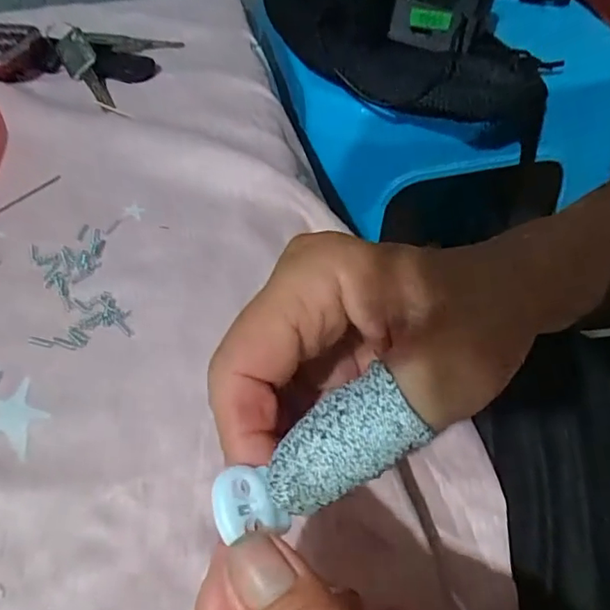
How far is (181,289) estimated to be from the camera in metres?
0.282

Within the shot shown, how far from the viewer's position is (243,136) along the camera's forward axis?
0.354 meters

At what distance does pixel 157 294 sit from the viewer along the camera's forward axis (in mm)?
278

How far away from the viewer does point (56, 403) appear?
24.2 centimetres

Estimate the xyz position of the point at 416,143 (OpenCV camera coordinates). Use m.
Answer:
(0.086, -0.124, 0.430)

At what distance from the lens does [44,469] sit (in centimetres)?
22.3

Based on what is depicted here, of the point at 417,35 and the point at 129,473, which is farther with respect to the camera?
the point at 417,35

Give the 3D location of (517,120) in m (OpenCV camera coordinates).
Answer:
(0.164, -0.143, 0.432)

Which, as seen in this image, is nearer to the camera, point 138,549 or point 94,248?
point 138,549

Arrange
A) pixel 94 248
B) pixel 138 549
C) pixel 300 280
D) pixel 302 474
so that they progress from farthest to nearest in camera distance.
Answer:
pixel 94 248
pixel 138 549
pixel 300 280
pixel 302 474

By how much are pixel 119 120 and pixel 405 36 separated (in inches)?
8.92

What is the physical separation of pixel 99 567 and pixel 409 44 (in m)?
0.405

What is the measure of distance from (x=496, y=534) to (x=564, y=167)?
356 millimetres

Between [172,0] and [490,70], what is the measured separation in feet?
0.869

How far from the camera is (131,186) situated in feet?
1.066

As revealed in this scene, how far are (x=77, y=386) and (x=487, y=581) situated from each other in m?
0.190

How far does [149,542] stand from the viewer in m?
0.205

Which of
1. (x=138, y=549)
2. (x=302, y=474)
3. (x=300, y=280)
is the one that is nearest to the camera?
(x=302, y=474)

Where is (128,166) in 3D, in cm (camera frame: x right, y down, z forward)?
(-10.6, -8.3, 33.5)

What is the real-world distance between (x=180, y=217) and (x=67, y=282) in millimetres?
69

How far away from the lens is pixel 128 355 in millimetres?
257

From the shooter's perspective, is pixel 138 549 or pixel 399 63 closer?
pixel 138 549

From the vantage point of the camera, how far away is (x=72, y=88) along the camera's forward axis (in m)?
0.382
